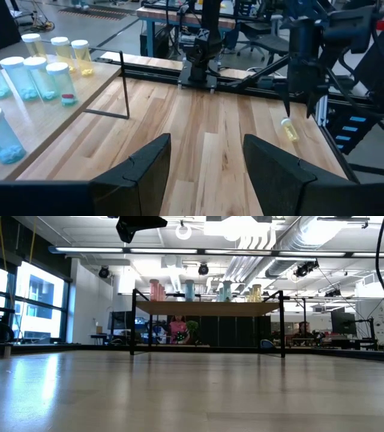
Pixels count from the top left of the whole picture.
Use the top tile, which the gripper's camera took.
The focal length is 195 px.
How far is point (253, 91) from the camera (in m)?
0.63
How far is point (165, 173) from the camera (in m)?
0.09
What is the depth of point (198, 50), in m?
0.57
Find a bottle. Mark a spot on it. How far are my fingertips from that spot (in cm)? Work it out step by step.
Where the fingertips would meet: at (211, 143), depth: about 11.0 cm
Bottle: at (290, 129), depth: about 50.5 cm
Forward = object depth - fingertip depth = 50.5 - 11.0 = 39.5 cm
Right of the fingertips: about 24.3 cm
Down from the fingertips: about 3.4 cm
Total distance = sqrt(forward^2 + right^2 + down^2) = sqrt(39.5^2 + 24.3^2 + 3.4^2) = 46.5 cm
